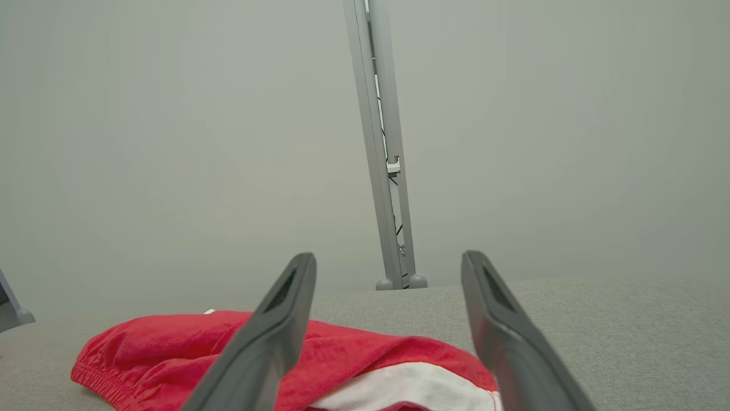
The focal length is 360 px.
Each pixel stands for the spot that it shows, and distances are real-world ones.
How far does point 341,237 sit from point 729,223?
73.3 cm

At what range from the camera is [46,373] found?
0.418 meters

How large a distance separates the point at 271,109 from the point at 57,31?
17.31 inches

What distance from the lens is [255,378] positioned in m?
0.075

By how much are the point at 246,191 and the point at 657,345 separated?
2.273ft

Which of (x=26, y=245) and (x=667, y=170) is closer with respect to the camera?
(x=667, y=170)

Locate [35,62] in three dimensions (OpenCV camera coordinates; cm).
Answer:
(-65.3, -28.4, 72.8)

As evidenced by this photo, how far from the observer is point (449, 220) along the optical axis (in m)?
0.728

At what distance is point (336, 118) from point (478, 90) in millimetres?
263

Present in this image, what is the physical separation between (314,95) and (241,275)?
42.4cm

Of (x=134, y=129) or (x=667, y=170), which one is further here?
(x=134, y=129)

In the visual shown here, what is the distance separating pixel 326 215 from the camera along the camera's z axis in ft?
2.483

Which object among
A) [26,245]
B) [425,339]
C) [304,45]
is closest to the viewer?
[425,339]

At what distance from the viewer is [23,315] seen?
36.78 inches

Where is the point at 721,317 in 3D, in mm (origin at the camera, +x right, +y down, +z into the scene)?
(343, 108, 327)

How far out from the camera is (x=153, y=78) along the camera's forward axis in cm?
71.2

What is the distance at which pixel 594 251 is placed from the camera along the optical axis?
0.695 meters

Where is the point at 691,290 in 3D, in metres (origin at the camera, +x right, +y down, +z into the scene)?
(0.361, 0.094, 0.381)

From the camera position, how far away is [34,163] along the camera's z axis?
79.9cm

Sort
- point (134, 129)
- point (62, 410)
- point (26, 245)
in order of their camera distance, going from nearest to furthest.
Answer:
point (62, 410) < point (134, 129) < point (26, 245)

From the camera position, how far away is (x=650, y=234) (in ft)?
2.171

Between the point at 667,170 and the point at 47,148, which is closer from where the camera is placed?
the point at 667,170

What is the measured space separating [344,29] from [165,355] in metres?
0.558
